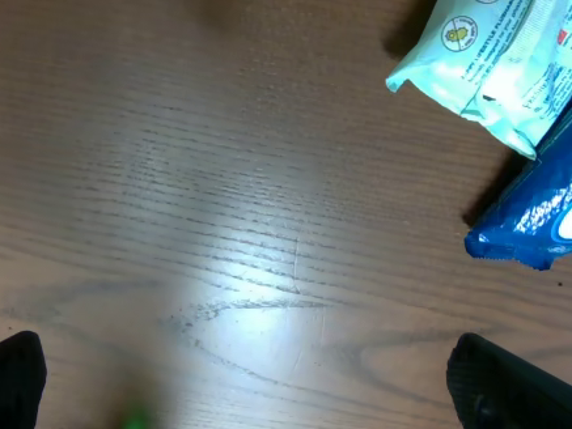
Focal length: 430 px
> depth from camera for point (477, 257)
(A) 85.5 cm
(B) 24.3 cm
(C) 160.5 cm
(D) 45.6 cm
(B) 24.3 cm
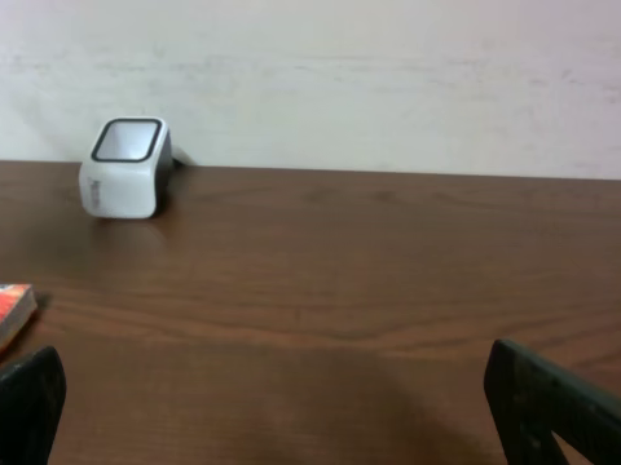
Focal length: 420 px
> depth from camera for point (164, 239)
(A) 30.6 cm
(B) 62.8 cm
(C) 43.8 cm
(C) 43.8 cm
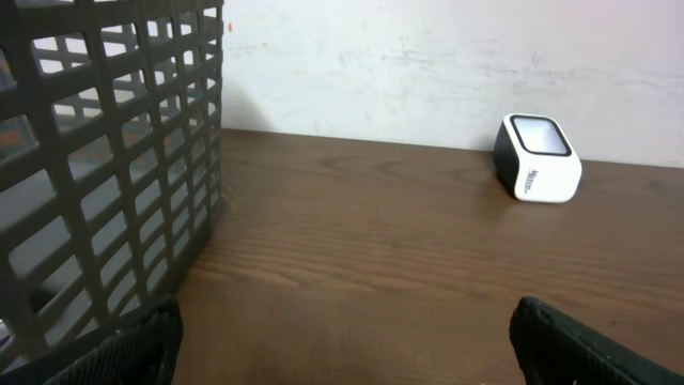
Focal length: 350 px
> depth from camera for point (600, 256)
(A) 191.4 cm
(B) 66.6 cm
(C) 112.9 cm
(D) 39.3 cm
(D) 39.3 cm
